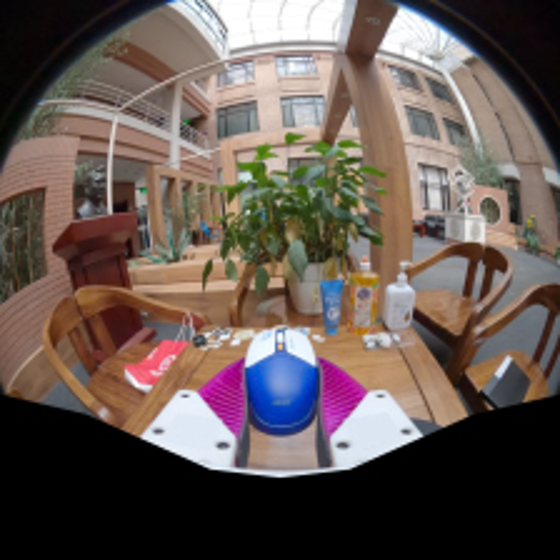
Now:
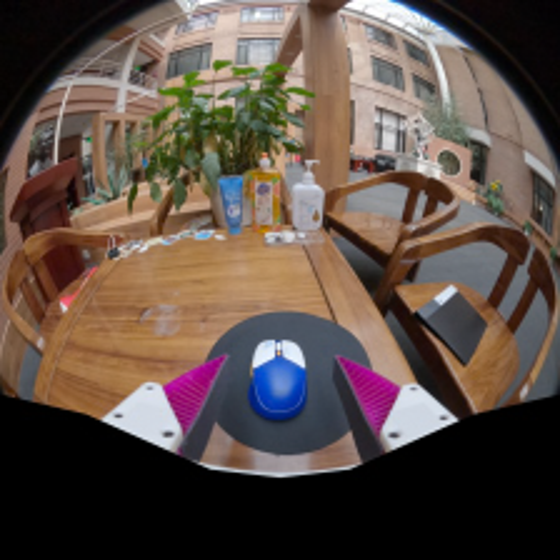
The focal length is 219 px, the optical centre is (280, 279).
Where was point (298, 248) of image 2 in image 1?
[396, 352]
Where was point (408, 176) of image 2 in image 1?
[468, 246]
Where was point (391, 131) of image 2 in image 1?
[435, 188]
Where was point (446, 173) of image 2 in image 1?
[489, 223]
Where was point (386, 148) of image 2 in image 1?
[433, 207]
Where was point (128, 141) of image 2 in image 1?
[186, 201]
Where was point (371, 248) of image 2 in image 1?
[441, 331]
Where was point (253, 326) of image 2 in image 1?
hidden
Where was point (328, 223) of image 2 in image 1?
hidden
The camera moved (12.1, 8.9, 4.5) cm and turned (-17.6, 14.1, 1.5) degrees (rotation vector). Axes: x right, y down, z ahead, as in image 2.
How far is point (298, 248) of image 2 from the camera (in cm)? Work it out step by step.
Match in image 1: (396, 352)
Lens distortion: too large to triangulate
Depth ~ 52.1 cm
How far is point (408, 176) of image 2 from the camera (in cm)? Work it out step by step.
Match in image 1: (468, 246)
Lens distortion: too large to triangulate
Depth ~ 111.1 cm
